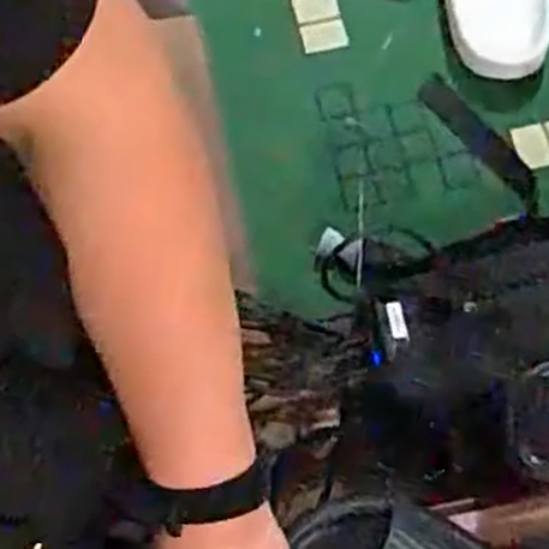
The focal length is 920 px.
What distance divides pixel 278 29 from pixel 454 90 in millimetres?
170

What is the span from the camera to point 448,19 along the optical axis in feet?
2.507

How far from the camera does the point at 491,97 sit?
0.759 metres

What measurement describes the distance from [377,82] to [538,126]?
141 millimetres

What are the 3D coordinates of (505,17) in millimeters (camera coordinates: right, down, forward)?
(194, -216, 752)

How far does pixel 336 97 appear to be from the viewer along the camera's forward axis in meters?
0.779

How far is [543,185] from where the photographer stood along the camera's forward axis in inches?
29.18

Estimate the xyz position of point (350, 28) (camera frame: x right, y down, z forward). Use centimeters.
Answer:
(6.6, -21.6, 79.1)

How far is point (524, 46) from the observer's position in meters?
0.745

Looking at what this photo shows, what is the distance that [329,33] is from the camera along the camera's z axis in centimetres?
79.4

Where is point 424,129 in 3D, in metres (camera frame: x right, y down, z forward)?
(0.126, -0.122, 0.759)

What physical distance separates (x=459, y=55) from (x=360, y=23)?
92mm

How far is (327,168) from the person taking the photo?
0.762 meters

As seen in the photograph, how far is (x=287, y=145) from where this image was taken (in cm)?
77.6

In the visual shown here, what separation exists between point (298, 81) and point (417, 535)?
407 millimetres

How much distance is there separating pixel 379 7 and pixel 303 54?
7.7 cm

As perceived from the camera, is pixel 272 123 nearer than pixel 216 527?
No

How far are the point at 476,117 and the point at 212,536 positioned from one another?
44.5cm

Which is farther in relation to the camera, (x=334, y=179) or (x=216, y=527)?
(x=334, y=179)

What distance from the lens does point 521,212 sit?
73.6 centimetres
